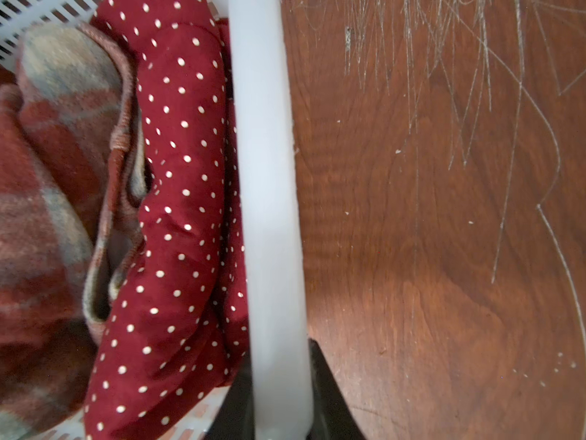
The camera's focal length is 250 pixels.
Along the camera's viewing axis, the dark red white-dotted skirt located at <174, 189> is 142 mm out.
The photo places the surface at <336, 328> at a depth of 163 mm.
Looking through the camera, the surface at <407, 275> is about 151 mm away.
